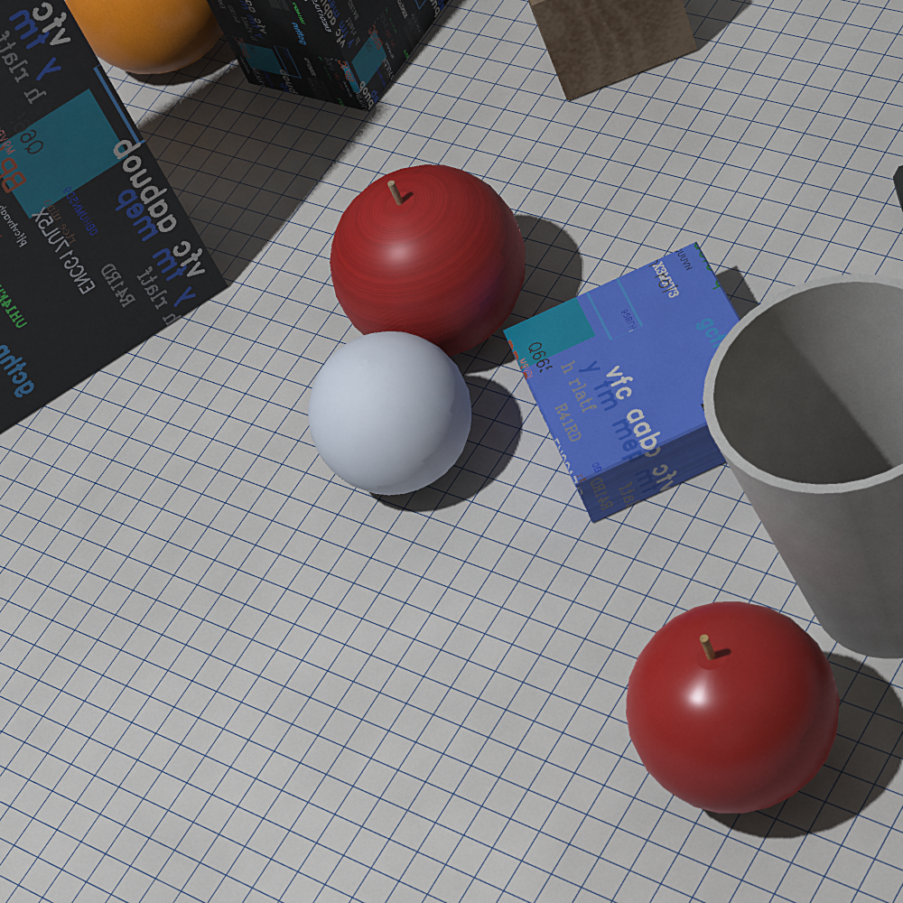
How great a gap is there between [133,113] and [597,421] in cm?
30.5

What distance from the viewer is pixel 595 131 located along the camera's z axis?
93.1 cm

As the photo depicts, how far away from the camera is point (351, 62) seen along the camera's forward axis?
37.65 inches

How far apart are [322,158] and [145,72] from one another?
0.096m

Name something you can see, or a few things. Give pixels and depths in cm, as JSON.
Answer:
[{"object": "ball", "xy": [389, 413], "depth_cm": 81.1}]

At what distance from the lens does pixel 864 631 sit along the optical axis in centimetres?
74.2

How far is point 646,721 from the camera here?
28.01 inches

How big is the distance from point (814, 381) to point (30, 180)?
11.78 inches

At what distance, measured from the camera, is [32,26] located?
823mm

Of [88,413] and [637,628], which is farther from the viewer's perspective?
[88,413]

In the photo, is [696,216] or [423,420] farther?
[696,216]

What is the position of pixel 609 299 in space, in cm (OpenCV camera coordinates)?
(5.5, -5.3, 84.6)

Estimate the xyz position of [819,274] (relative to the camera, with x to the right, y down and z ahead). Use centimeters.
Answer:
(13.0, -6.3, 85.6)

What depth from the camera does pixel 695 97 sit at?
3.037 feet

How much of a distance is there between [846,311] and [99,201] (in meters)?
0.301

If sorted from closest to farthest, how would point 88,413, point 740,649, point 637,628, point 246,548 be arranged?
point 740,649
point 637,628
point 246,548
point 88,413

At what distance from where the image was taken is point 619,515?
0.819 m

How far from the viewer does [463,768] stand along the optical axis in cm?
77.8
